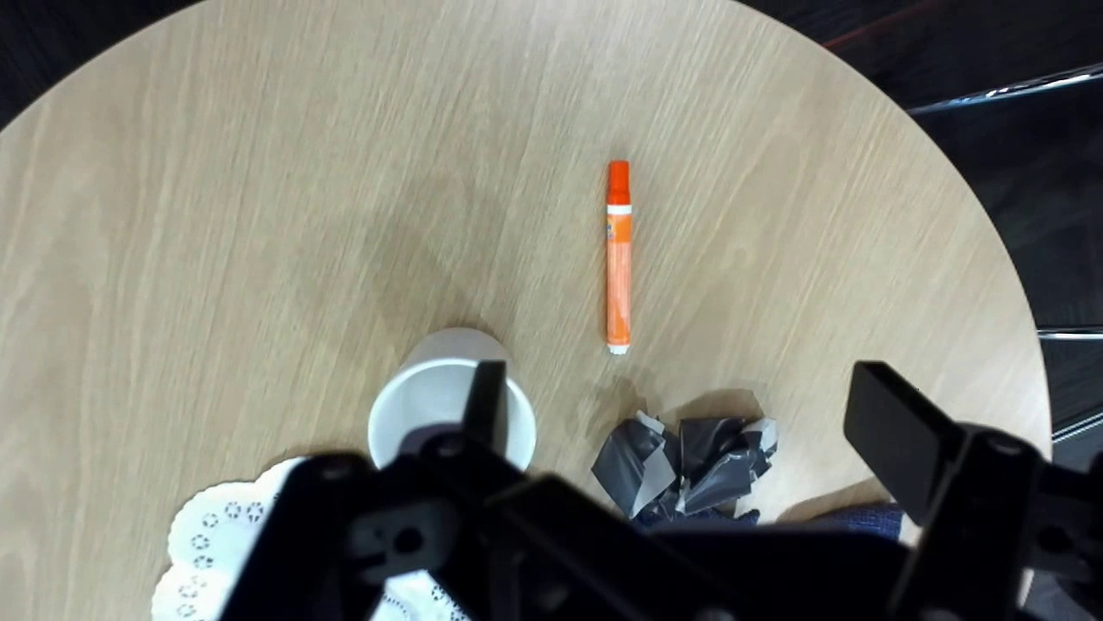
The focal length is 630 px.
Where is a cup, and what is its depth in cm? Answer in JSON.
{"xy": [423, 395], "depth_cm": 41.1}
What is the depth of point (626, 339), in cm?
44.1
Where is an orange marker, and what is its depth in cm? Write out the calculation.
Location: (618, 212)
Endpoints: (617, 354), (619, 160)
Apparent size = √((619 - 617)² + (354 - 160)²) = 194 px
True size ≈ 13.1 cm
Depth = focal length · true size / apparent size = 630 · 13.1 / 194 = 42.5 cm
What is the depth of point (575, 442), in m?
0.473
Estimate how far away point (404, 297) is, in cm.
42.4
